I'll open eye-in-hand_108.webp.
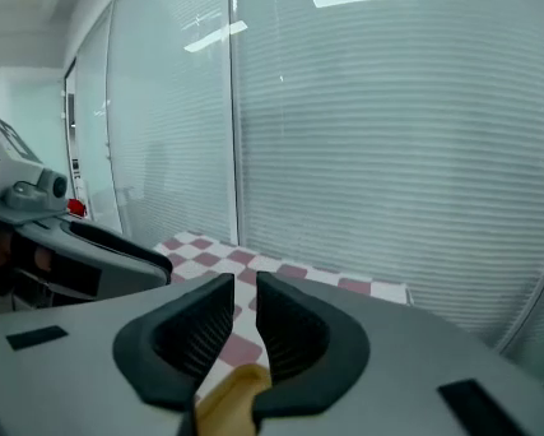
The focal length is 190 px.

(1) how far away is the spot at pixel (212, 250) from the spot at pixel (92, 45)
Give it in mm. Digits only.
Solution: 1959
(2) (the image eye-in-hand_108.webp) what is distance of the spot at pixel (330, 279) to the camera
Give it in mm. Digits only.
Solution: 539
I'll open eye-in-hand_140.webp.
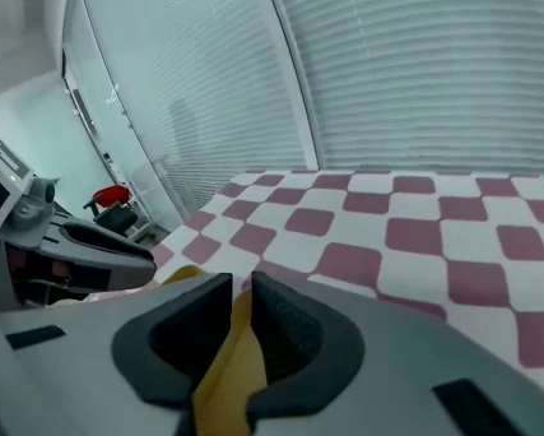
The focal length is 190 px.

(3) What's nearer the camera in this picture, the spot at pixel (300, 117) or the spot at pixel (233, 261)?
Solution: spot at pixel (233, 261)
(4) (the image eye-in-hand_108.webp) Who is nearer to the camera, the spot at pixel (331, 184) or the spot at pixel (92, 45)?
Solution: spot at pixel (331, 184)
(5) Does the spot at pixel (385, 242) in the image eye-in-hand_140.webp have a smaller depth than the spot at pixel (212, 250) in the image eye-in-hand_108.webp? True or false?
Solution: true
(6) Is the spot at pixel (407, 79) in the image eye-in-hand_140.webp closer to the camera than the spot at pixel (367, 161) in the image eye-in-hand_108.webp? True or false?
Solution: true
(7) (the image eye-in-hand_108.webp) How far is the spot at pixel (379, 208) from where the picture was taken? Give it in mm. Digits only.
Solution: 491
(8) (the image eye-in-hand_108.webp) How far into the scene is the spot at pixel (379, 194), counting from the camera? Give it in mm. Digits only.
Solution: 478
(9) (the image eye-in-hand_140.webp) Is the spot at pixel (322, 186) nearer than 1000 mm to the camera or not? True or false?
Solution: true
